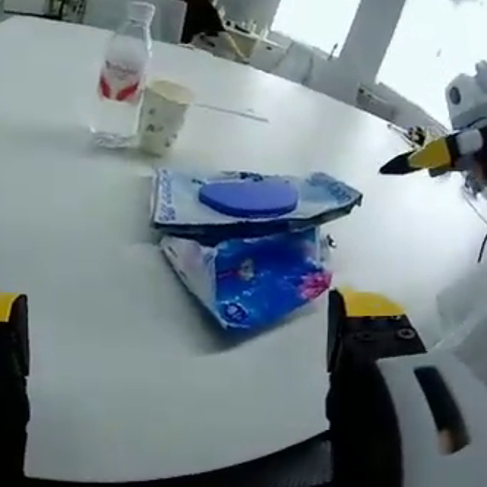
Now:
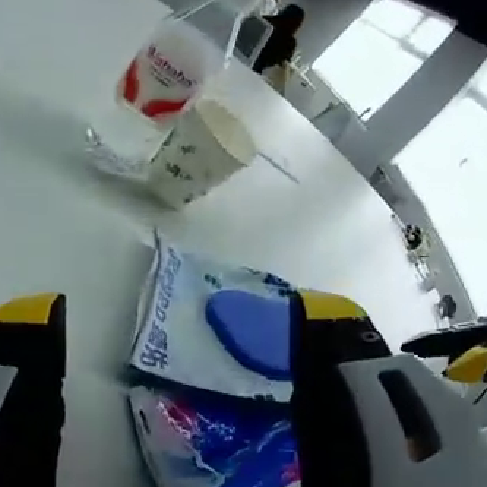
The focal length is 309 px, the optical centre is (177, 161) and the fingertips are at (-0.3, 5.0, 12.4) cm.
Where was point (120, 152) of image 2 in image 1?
[115, 132]
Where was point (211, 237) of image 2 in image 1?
[195, 164]
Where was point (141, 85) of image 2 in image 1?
[110, 85]
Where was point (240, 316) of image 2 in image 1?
[225, 194]
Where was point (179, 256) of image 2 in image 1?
[171, 174]
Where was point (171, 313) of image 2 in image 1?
[174, 200]
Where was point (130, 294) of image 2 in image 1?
[143, 198]
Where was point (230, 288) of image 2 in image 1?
[212, 183]
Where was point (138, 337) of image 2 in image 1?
[154, 211]
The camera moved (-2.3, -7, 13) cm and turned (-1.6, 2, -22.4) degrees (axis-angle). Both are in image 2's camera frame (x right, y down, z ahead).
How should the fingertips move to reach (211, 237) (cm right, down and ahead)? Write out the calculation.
Match in image 1: (195, 164)
Lens distortion: small
With the camera's turn undone = (195, 164) rotated by (1.6, -2, 22.4) degrees = (184, 160)
Parallax in y = 160 - 237 = -77 px
Pixels from centre = 160 - 161 = -1 px
Depth = (focal length × move down - pixels from centre × move ahead) / parallax = (309 × (-7) - (-1) × 13) / (-77) = (-2163 - (-13)) / (-77) = -2150 / (-77) = 27.9 cm
Right of the camera ≈ 3.1 cm
Down from the camera ≈ 7.1 cm
From the fingertips = (right, down, depth) - fingertips = (3.1, 7.1, 27.9) - (-0.3, 5.0, 12.4) = (3.4, 2.1, 15.5) cm
Between the fingers? no
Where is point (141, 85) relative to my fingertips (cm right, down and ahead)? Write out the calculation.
Match in image 1: (110, 85)
Lens distortion: too large to triangulate
Depth by eye ≈ 19.8 cm
Right of the camera ≈ -2.4 cm
Down from the camera ≈ -5.0 cm
From the fingertips = (right, down, depth) - fingertips = (-2.4, -5.0, 19.8) - (-0.3, 5.0, 12.4) = (-2.1, -10.0, 7.4) cm
Between the fingers? no
